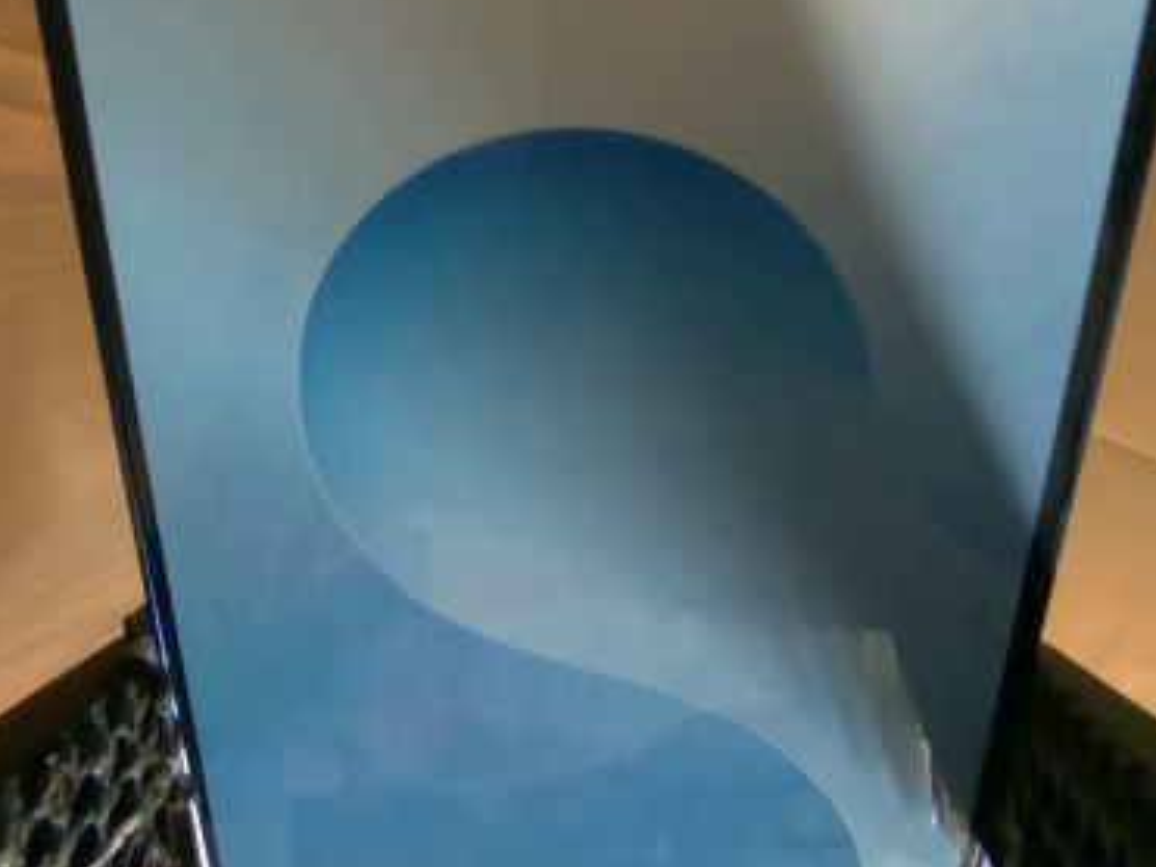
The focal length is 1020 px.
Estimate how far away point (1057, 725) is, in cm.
7.8
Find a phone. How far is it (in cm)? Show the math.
Position in the image: (615, 85)
Edge pixels: (101, 336), (1104, 336)
Apparent span = 1104 - 101 = 1003 px
Actual span ≈ 7.4 cm
Depth = focal length · actual span / apparent span = 1020 · 7.4 / 1003 = 7.5 cm
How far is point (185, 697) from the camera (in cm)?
8.6
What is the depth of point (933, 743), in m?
0.085
